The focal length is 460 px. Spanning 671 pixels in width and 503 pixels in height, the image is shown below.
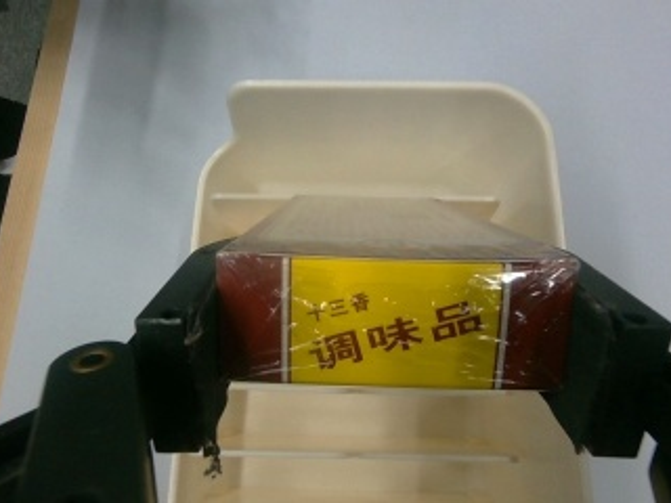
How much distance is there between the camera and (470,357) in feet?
0.25

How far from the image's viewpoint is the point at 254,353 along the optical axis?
0.08 meters

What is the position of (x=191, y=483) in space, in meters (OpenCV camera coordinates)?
(-0.061, 0.098, 0.191)

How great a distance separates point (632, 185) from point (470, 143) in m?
0.13

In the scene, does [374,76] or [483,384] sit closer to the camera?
[483,384]

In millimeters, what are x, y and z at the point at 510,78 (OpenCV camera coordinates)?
(108, -107, 281)

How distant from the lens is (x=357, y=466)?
22.8cm

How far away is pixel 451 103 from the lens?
0.18 meters

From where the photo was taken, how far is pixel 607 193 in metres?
0.26

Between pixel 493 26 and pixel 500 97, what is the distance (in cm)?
15.0

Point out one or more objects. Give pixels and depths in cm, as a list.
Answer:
- box (393, 319): 7.5 cm
- tray (393, 116): 18.7 cm

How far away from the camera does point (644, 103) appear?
0.28 meters

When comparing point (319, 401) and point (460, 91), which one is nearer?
point (460, 91)

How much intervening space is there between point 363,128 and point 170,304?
0.468ft

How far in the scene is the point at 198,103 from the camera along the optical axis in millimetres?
278

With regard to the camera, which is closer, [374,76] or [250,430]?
[250,430]

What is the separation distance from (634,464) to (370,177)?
7.71 inches

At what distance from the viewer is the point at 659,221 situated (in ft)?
0.85
